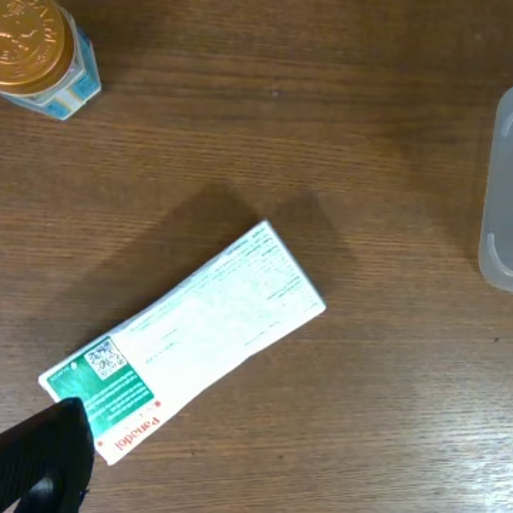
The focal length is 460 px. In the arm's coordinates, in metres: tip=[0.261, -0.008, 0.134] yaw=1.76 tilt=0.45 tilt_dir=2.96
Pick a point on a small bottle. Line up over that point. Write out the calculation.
Small bottle: at (19, 42)
Going straight down, the gripper lands at: (272, 321)
Offset right in the picture ≈ -0.094 m
Offset up in the picture ≈ 0.107 m
Picture right, in the arm's axes = (cos(yaw), sin(yaw)) = (cos(1.76), sin(1.76)) = (-0.188, 0.982)
Picture up, in the arm's axes = (-sin(yaw), cos(yaw)) = (-0.982, -0.188)
Move = offset right × picture right + offset up × picture up = -0.094 × (-0.188, 0.982) + 0.107 × (-0.982, -0.188) = (-0.087, -0.112) m
Goal = tip + move = (0.261, -0.008) + (-0.087, -0.112) = (0.174, -0.120) m
Length of the move = √((-0.087)² + (-0.112)²) = 0.142 m
Lined up before moving (within 0.02 m)? 0.142 ≥ 0.02, so no
